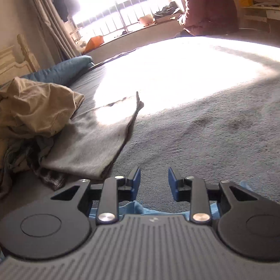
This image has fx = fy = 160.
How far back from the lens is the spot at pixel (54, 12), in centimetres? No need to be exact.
137 cm.
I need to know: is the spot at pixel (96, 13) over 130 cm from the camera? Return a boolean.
True
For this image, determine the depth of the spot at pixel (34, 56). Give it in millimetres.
1478 mm.
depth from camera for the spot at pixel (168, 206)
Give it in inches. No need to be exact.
7 in.
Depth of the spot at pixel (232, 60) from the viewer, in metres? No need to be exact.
0.41 m.
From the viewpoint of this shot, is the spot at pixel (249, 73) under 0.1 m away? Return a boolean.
False
